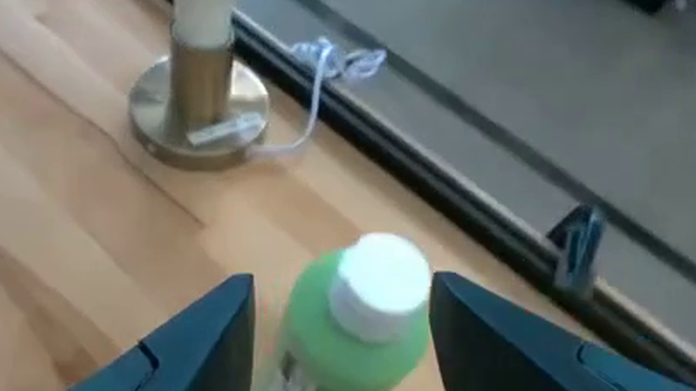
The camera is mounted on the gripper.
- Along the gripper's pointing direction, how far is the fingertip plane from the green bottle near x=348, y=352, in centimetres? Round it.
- 5 centimetres
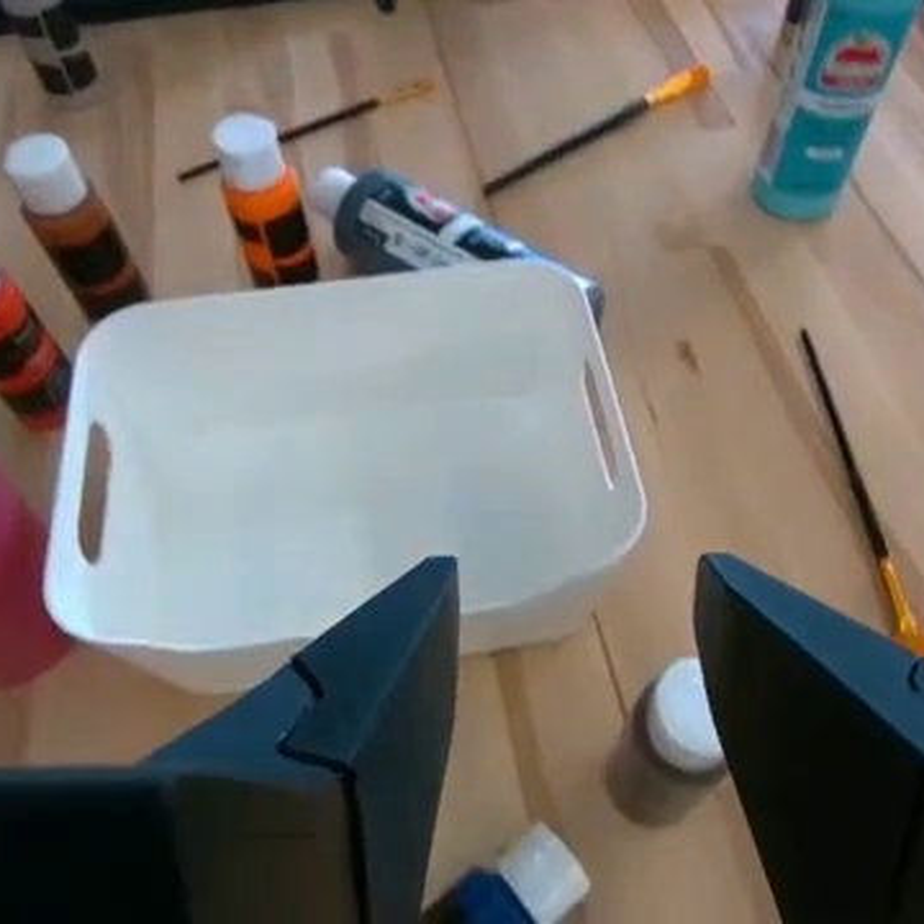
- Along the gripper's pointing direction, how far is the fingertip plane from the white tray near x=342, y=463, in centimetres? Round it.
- 26 centimetres
